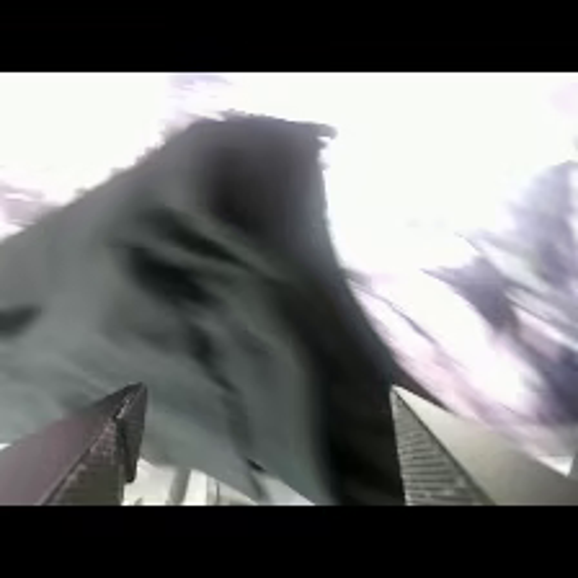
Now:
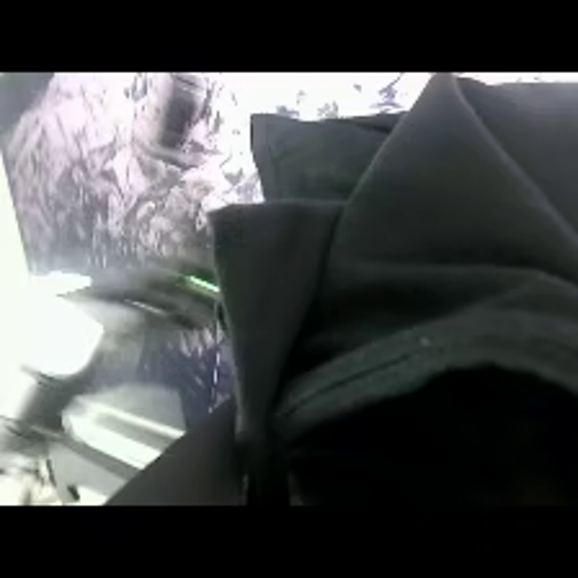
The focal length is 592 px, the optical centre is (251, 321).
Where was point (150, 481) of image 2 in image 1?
on the gripper
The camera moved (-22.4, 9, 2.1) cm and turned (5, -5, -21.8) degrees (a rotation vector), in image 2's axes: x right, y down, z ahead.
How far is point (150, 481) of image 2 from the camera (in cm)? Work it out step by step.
Same point in image 1: it moves with the camera, so can't triangulate
Depth by eye ~ 10.8 cm
